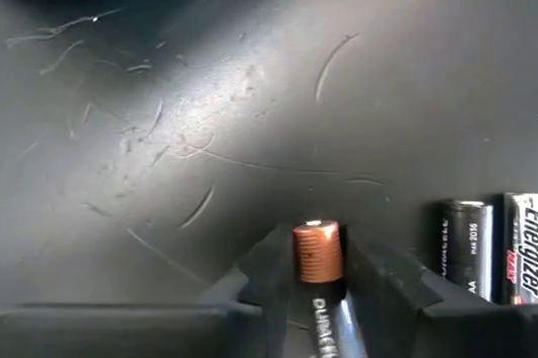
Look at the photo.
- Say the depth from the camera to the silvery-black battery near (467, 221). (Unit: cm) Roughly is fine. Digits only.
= 10
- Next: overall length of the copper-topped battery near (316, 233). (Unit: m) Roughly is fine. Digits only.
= 0.02
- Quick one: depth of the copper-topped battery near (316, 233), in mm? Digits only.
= 93
